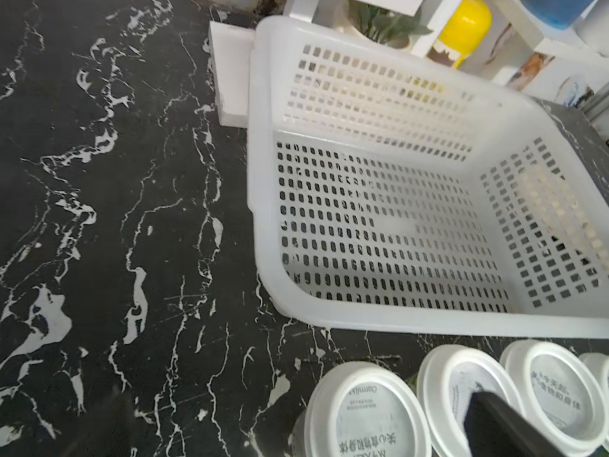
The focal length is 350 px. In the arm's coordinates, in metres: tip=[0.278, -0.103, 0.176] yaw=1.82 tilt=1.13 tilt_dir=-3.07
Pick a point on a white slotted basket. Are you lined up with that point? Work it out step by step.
White slotted basket: pixel (434, 219)
Where the gripper would land if it went straight down: (208, 454)
Error right in the image: about 0.217 m
Error up in the image: about 0.211 m
Image right, in the arm's axes = (cos(yaw), sin(yaw)) = (cos(1.82), sin(1.82)) = (-0.247, 0.969)
Image up, in the arm's axes = (-sin(yaw), cos(yaw)) = (-0.969, -0.247)
Move = error right * image right + error up * image up = 0.217 * (-0.247, 0.969) + 0.211 * (-0.969, -0.247) = (-0.258, 0.158) m
New position = tip + move = (0.278, -0.103) + (-0.258, 0.158) = (0.020, 0.055) m
Length of the move = sqrt((-0.258)^2 + 0.158^2) = 0.303 m
Lined up (within 0.02 m)? 0.303 >= 0.02, so no
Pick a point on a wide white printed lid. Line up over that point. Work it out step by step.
Wide white printed lid: pixel (364, 423)
Where the gripper would land if it went straight down: (208, 454)
Error right in the image: about 0.075 m
Error up in the image: about 0.012 m
Image right, in the arm's axes = (cos(yaw), sin(yaw)) = (cos(1.82), sin(1.82)) = (-0.247, 0.969)
Image up, in the arm's axes = (-sin(yaw), cos(yaw)) = (-0.969, -0.247)
Move = error right * image right + error up * image up = 0.075 * (-0.247, 0.969) + 0.012 * (-0.969, -0.247) = (-0.030, 0.070) m
New position = tip + move = (0.278, -0.103) + (-0.030, 0.070) = (0.248, -0.033) m
Length of the move = sqrt((-0.030)^2 + 0.070^2) = 0.076 m
Lined up before moving (within 0.02 m)? 0.076 >= 0.02, so no
